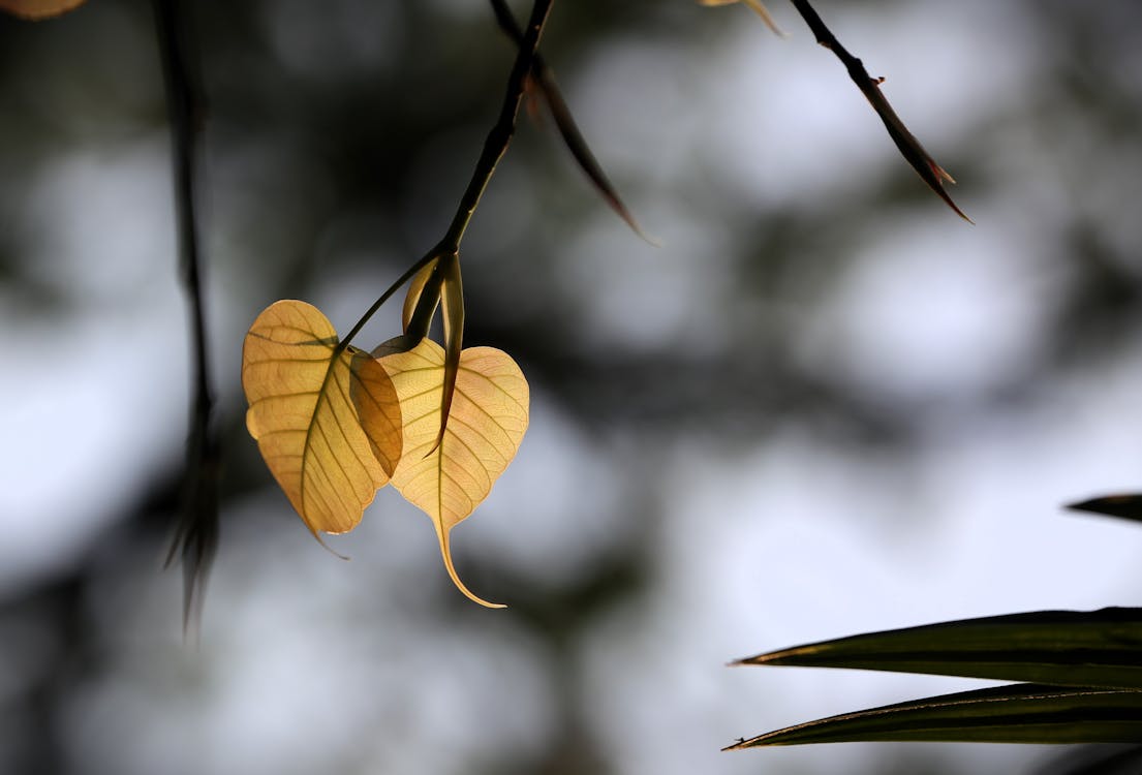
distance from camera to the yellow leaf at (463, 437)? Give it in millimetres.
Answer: 413 millimetres.
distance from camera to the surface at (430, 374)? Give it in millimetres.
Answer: 387 millimetres.
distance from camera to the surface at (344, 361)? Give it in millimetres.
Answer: 381 millimetres.
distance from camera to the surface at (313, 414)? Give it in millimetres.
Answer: 389 millimetres.
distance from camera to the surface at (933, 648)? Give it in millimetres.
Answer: 347 millimetres.
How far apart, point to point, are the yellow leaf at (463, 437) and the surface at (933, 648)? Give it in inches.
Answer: 6.2 inches.
